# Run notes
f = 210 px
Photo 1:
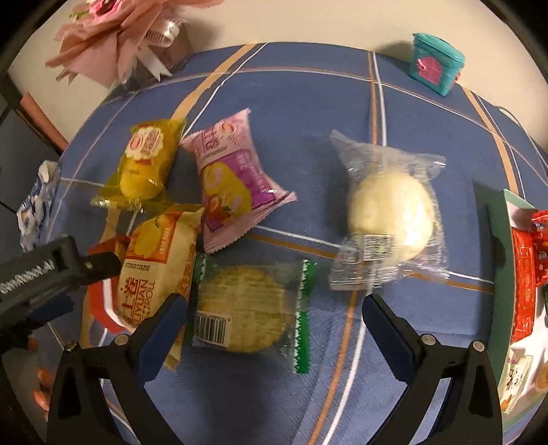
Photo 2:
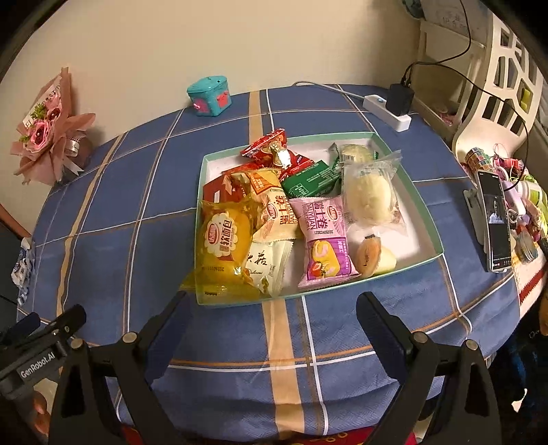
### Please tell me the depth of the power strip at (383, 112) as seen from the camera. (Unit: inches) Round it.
about 14 in

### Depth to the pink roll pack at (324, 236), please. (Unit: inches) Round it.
about 8 in

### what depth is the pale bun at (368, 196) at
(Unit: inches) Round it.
about 7 in

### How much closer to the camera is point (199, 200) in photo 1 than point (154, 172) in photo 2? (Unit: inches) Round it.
8 in

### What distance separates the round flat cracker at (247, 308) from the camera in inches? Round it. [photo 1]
about 4 in

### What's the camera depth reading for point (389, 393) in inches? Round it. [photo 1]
about 4 in

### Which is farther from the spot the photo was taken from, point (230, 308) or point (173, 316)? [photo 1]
point (230, 308)

